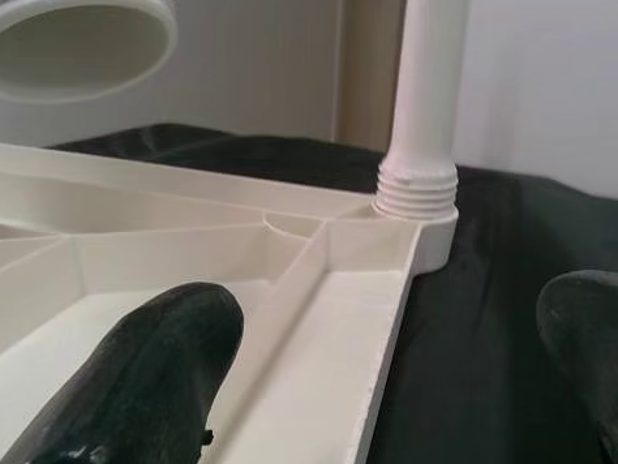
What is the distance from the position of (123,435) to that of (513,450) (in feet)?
0.55

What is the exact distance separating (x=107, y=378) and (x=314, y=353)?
177mm

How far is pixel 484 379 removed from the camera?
22.6 cm

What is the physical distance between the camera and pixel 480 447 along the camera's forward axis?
0.19 m

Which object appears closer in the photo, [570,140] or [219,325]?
[219,325]

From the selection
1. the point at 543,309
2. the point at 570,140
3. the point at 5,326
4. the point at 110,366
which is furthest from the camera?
the point at 570,140

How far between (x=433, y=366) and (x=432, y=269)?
0.268ft

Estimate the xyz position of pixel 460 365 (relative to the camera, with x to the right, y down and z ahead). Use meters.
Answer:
(0.070, 0.061, 0.237)

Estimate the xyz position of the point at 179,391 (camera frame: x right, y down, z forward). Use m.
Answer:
(-0.018, 0.022, 0.073)

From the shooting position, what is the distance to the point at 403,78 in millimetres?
283

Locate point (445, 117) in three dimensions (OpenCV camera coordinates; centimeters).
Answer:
(7.3, -6.1, 28.0)

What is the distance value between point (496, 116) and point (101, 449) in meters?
0.49

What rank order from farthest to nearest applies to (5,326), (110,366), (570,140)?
(570,140) → (5,326) → (110,366)

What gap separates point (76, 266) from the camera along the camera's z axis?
0.907ft

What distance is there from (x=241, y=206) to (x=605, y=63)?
0.34 metres

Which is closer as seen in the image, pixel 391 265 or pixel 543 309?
pixel 543 309

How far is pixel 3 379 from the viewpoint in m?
0.22

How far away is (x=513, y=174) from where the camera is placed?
1.637 ft

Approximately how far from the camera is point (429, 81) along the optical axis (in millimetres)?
275

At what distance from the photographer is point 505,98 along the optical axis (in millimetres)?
484

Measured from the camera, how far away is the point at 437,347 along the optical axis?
0.25 m

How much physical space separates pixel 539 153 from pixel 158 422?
0.48 metres

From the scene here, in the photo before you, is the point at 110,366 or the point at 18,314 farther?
the point at 18,314
